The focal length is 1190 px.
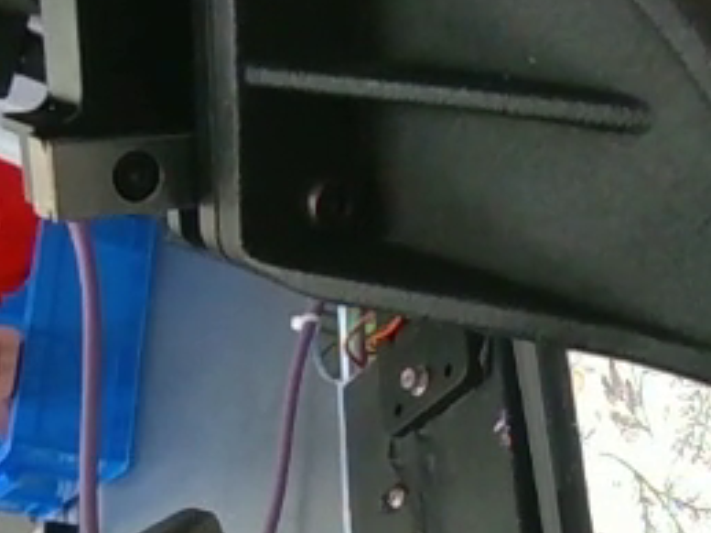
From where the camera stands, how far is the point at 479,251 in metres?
0.13

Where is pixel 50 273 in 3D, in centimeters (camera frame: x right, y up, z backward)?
(-20.9, -0.7, -87.8)

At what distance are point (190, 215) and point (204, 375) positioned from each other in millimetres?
643

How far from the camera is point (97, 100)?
147 mm

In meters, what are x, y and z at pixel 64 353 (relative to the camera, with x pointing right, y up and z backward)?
(-0.198, -0.062, -0.862)

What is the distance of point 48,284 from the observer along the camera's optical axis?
34.48 inches

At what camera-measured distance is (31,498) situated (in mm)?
910

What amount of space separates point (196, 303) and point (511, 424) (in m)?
0.39

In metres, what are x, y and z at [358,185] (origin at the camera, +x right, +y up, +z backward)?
(0.001, 0.009, -0.146)

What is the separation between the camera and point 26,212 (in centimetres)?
92.4

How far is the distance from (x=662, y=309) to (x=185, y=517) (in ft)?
0.20

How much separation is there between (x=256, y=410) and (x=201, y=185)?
0.57 meters

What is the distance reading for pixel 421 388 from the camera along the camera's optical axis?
53.8cm

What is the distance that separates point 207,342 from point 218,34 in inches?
26.34

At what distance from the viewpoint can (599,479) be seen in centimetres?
43.2

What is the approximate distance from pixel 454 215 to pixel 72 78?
4.7 centimetres

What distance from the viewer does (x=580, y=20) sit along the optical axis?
0.12 meters

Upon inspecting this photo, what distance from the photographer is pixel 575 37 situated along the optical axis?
117 mm
